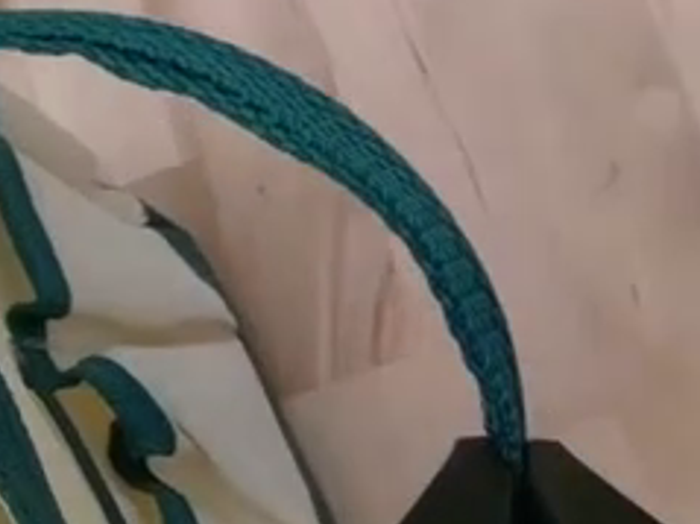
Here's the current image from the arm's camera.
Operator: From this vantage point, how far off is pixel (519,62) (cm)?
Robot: Maybe 27.1 cm.
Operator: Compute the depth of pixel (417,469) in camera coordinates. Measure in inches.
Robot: Estimated at 10.3 in.
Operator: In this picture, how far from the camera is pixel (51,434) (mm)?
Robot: Its depth is about 146 mm.
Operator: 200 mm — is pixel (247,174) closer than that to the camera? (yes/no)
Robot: no
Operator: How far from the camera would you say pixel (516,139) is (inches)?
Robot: 10.5 in or so.
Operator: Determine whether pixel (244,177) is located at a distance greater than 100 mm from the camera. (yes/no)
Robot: yes
